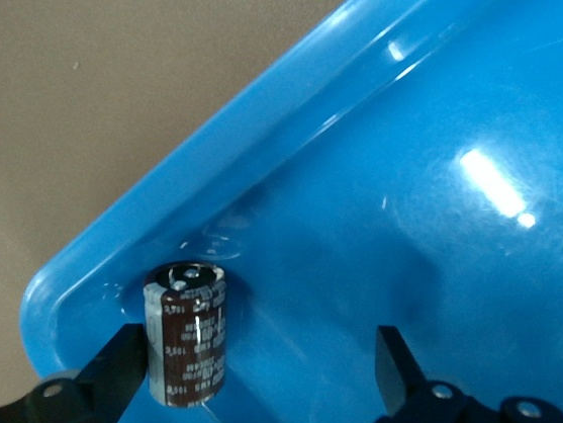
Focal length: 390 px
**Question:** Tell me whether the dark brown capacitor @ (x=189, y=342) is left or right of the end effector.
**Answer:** left

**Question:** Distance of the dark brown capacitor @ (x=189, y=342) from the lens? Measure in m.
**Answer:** 0.137

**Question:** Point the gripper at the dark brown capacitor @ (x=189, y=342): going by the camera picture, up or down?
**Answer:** up

